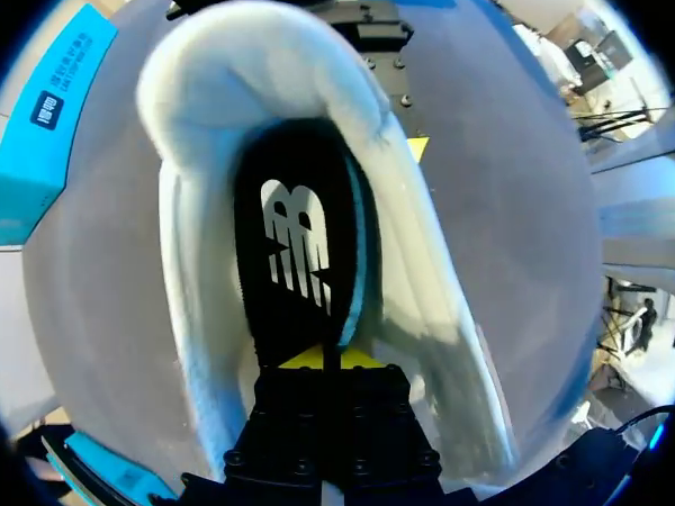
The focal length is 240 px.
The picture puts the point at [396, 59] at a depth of 7.9 centimeters.
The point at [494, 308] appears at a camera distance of 14.7 centimeters.
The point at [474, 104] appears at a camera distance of 14.3 centimeters.
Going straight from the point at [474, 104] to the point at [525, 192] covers 8.4 centimeters.
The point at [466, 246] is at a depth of 14.5 centimeters.
